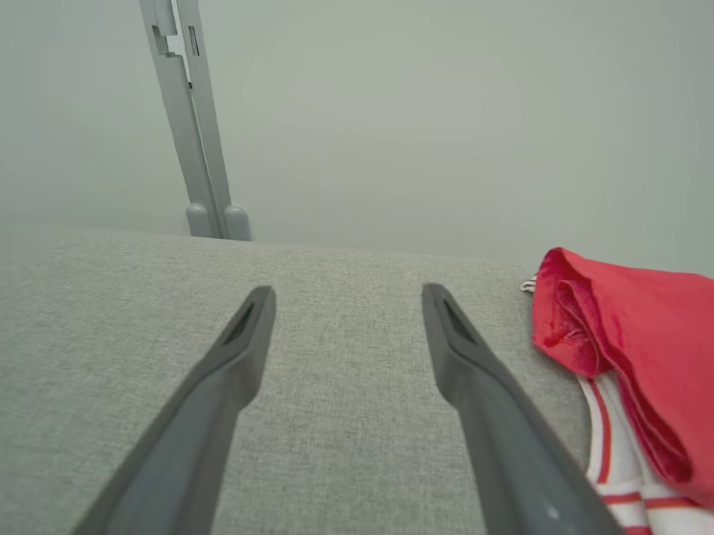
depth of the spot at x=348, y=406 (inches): 7.0
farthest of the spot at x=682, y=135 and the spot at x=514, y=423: spot at x=682, y=135
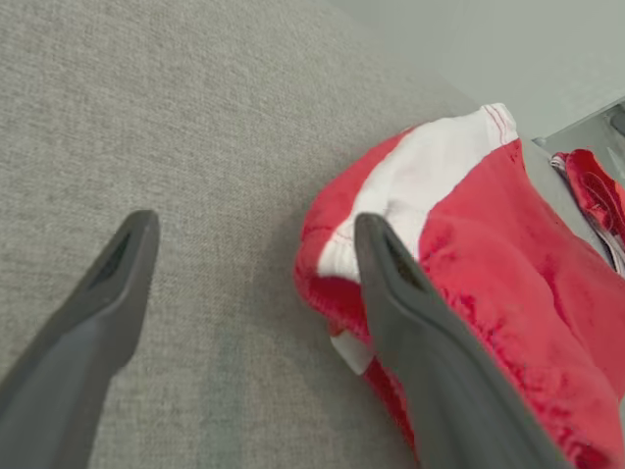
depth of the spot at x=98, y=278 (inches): 3.2
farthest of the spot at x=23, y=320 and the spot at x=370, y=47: spot at x=370, y=47
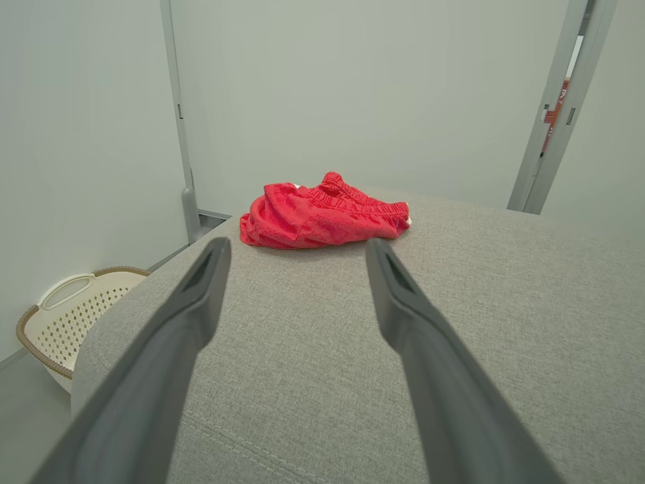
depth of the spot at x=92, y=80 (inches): 22.9
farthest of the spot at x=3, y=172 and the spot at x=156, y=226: spot at x=156, y=226
